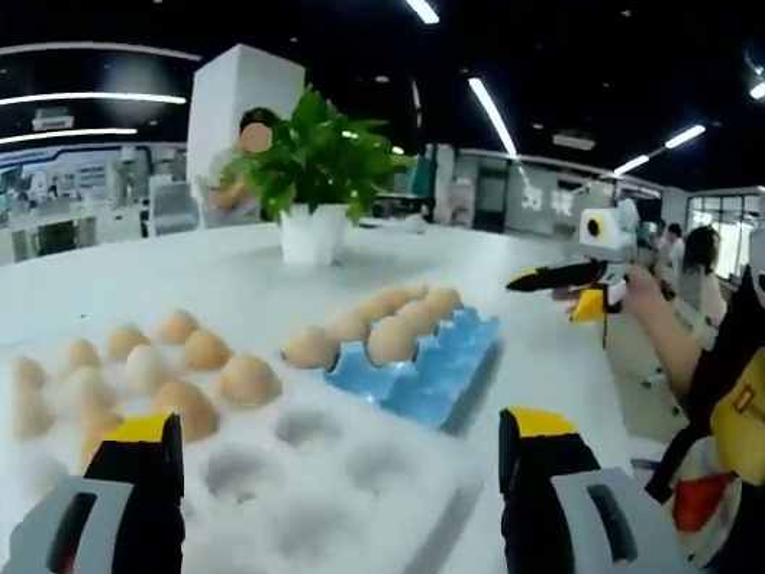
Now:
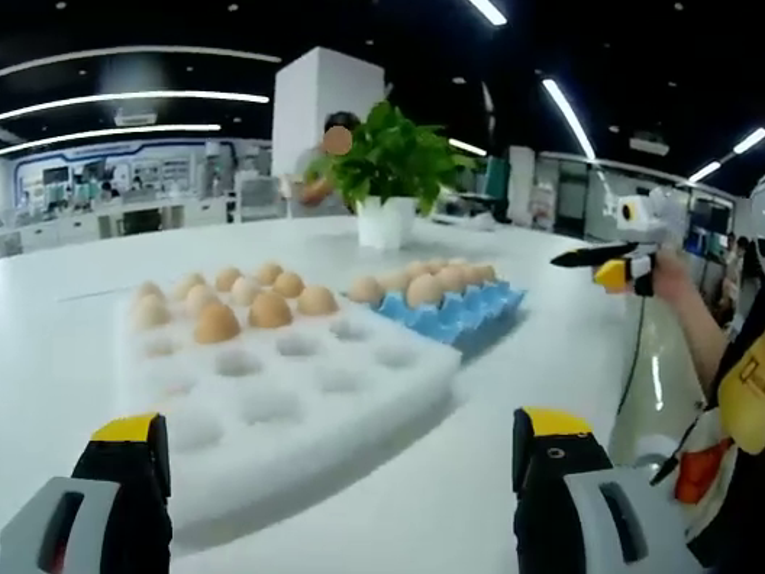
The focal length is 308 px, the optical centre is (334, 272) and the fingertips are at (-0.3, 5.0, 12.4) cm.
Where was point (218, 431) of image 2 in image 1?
out of view
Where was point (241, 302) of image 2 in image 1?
[142, 390]
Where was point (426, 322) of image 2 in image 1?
[404, 390]
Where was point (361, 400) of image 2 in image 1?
[351, 564]
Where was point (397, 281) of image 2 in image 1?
[351, 326]
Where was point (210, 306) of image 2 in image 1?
[97, 408]
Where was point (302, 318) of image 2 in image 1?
[232, 414]
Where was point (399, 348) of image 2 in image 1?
[380, 453]
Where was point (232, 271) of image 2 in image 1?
[129, 331]
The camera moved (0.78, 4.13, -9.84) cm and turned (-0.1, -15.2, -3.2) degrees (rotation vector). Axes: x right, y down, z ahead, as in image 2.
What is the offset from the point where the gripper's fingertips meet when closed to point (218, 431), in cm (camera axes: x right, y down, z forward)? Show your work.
Same point in image 1: out of view, so can't triangulate
Depth by eye ≈ 14.2 cm
Right of the camera ≈ -6.3 cm
Down from the camera ≈ 8.6 cm
From the fingertips = (right, down, depth) - fingertips = (-6.3, 8.6, 14.2) - (-0.3, 5.0, 12.4) = (-6.0, 3.6, 1.8) cm
Would the fingertips close on that exact spot? no
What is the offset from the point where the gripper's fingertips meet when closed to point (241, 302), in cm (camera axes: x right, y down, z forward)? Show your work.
Same point in image 1: (142, 390)
Lens distortion: too large to triangulate
Depth by eye ≈ 29.5 cm
Right of the camera ≈ -9.3 cm
Down from the camera ≈ 2.9 cm
From the fingertips = (right, down, depth) - fingertips = (-9.3, 2.9, 29.5) - (-0.3, 5.0, 12.4) = (-9.0, -2.1, 17.1) cm
Would the fingertips close on that exact spot? no
